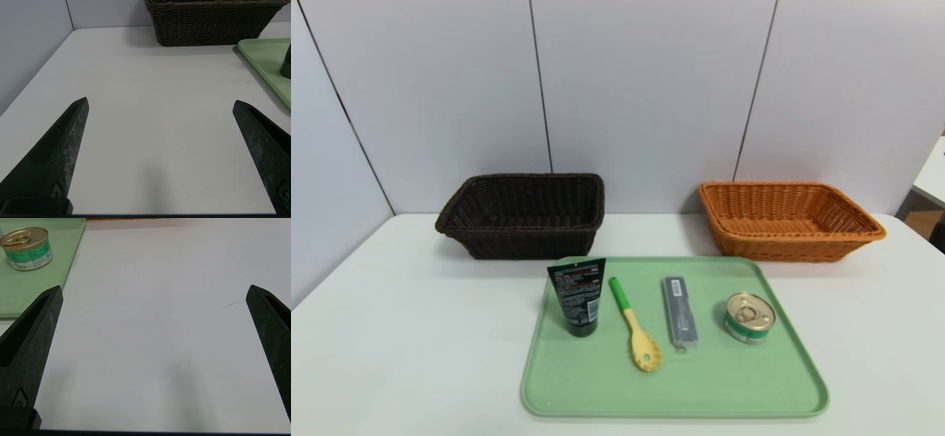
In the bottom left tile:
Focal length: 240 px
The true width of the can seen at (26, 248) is six centimetres.
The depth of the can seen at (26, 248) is thirty-one centimetres.
